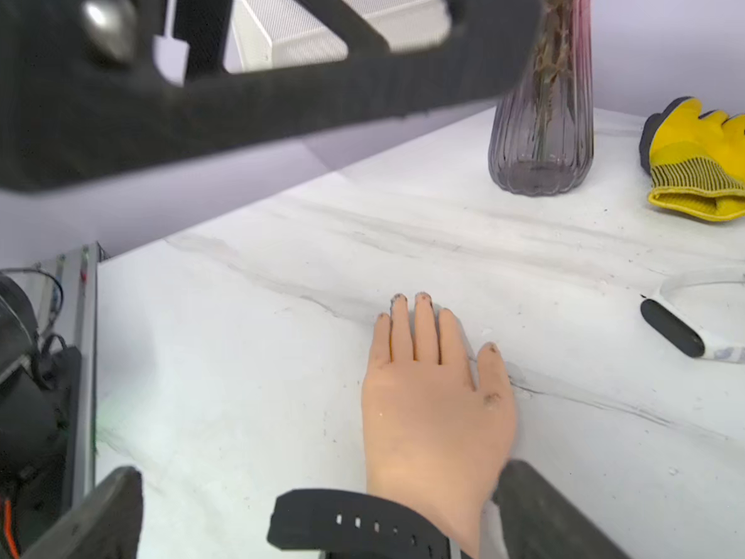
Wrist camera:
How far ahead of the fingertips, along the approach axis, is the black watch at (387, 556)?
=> 2.0 cm along the approach axis.
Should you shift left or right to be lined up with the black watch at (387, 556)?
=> Right, as far as I can tell.
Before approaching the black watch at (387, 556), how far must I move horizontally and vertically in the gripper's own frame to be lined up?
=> The gripper should go 2.3 cm right and 6.2 cm down.
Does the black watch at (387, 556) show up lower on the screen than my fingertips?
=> Yes.
